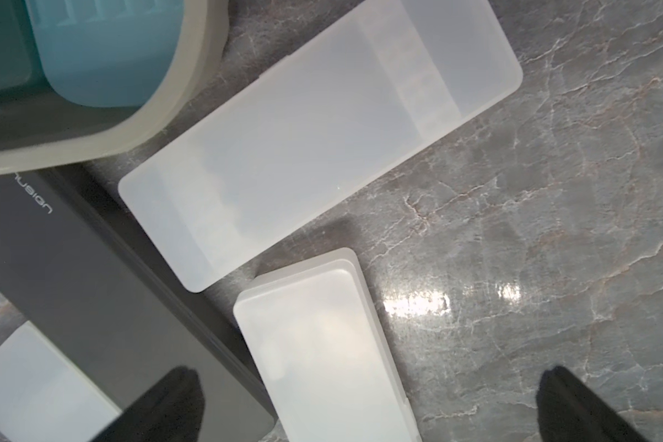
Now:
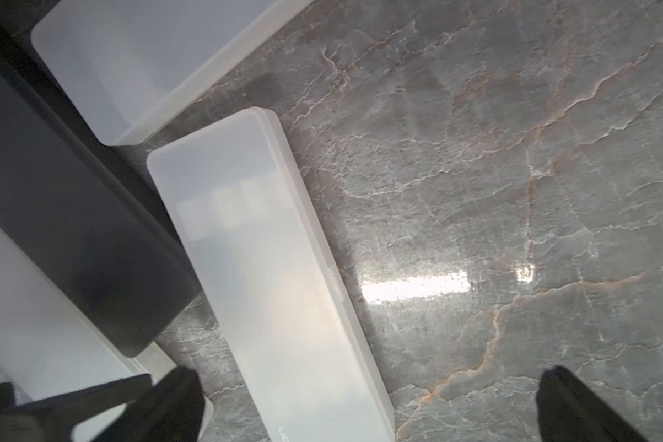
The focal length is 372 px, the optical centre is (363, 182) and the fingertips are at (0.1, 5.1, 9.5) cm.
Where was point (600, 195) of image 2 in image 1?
[654, 338]
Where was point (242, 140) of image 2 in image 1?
[331, 287]
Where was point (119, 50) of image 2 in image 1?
[211, 203]
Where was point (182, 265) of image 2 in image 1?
[259, 397]
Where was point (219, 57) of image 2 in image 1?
[310, 215]
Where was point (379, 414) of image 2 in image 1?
out of view
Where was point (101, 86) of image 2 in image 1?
[188, 232]
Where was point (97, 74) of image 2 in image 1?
[185, 222]
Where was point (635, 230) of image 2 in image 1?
out of view
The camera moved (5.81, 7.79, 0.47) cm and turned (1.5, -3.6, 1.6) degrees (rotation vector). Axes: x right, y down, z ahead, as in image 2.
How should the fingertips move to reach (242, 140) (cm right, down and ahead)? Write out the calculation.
Match in image 1: (331, 287)
Lens distortion: small
Without the rotation = (331, 287) rotated by (-1.5, 3.6, -1.6) degrees = (357, 298)
Shift in y = 298 - 140 = 158 px
Pixels from centre = 298 - 182 = 116 px
Depth = (focal length * move down - pixels from centre * move ahead) / shift = (372 * 7.79 - 116 * 0.47) / 158 = (2897.88 - 54.52) / 158 = 2843.36 / 158 = 18.0 cm
Right of the camera = (x - centre x) * depth / focal length = (242 - 363) * 18.0 / 372 = -5.9 cm
Down from the camera = (y - centre y) * depth / focal length = (140 - 182) * 18.0 / 372 = -2.0 cm
From the fingertips = (right, down, depth) - fingertips = (-5.9, -2.0, 18.0) - (0.1, 5.1, 9.5) = (-6.0, -7.1, 8.5) cm
Would closing now pinch that exact spot? no
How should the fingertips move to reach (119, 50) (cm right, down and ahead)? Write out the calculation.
Match in image 1: (211, 203)
Lens distortion: small
Without the rotation = (211, 203) rotated by (-1.5, 3.6, -1.6) degrees = (238, 216)
Shift in y = 216 - 50 = 166 px
Pixels from centre = 216 - 182 = 34 px
Depth = (focal length * move down - pixels from centre * move ahead) / shift = (372 * 7.79 - 34 * 0.47) / 166 = (2897.88 - 15.98) / 166 = 2881.9 / 166 = 17.4 cm
Right of the camera ≈ -11.5 cm
Down from the camera ≈ -5.7 cm
From the fingertips = (right, down, depth) - fingertips = (-11.5, -5.7, 17.4) - (0.1, 5.1, 9.5) = (-11.6, -10.8, 7.9) cm
Would closing now pinch that exact spot? no
